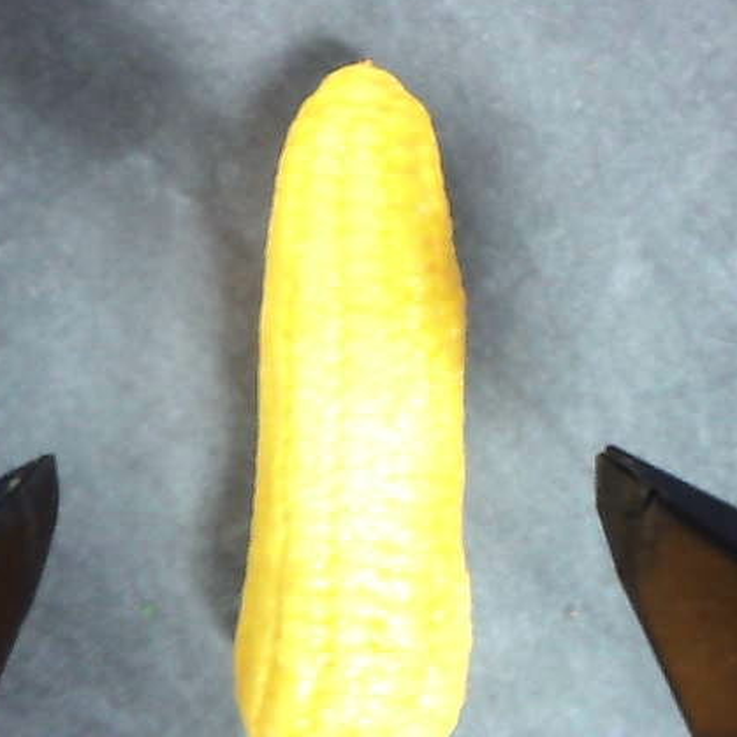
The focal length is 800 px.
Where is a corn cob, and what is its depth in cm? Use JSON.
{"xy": [361, 423], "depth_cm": 14.7}
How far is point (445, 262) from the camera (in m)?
0.153
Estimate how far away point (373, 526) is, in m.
0.148
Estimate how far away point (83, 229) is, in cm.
17.7
